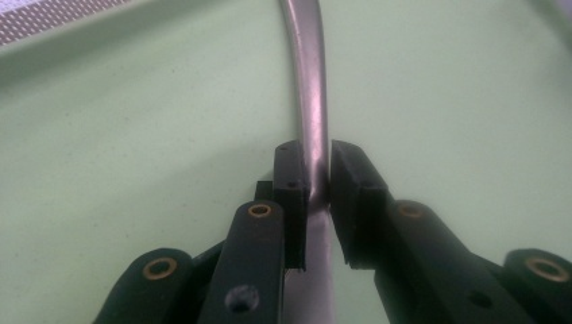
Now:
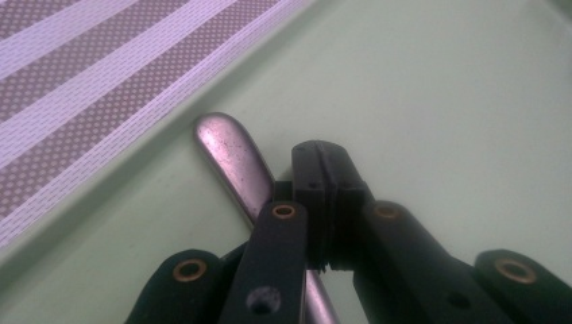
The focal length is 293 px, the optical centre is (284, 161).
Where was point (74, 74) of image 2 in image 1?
out of view
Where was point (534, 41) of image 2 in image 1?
[510, 41]
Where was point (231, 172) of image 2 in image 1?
moved
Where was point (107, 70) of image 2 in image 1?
out of view
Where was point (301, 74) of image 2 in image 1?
[265, 15]
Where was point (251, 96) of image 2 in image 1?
[212, 22]
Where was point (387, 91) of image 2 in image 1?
[349, 48]
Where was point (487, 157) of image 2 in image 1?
[440, 127]
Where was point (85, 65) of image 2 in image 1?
out of view
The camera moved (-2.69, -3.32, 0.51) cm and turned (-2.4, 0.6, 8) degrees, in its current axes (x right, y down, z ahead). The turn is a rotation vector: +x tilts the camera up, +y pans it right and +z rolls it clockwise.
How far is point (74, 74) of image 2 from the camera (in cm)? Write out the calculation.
In image 1: out of view, so can't triangulate
Depth ≈ 9.8 cm
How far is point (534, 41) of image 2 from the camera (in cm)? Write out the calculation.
In image 1: (510, 41)
Lens distortion: small
Without the rotation = (510, 41) rotated by (2.4, -0.6, -8) degrees = (490, -3)
Parallax in x = 490 - 534 = -44 px
Pixels from centre = 490 - 284 = 206 px
Depth = (focal length * move right - pixels from centre * move ahead) / parallax = (293 * (-2.69) - 206 * 0.51) / (-44) = (-788.17 - 105.06) / (-44) = -893.23 / (-44) = 20.3 cm
